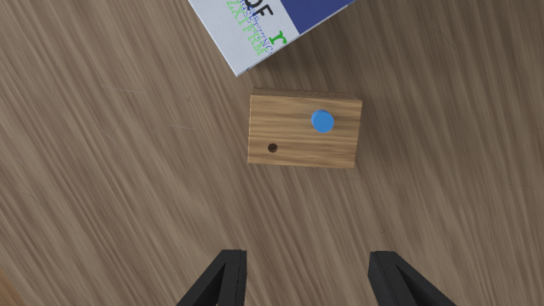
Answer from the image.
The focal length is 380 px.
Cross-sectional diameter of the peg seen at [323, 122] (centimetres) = 1.2
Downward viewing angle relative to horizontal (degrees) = 74
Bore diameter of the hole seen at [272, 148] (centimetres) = 0.6
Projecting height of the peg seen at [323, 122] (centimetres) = 1.0
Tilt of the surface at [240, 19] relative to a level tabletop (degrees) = 0
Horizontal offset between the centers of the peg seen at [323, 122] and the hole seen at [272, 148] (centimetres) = 3.5
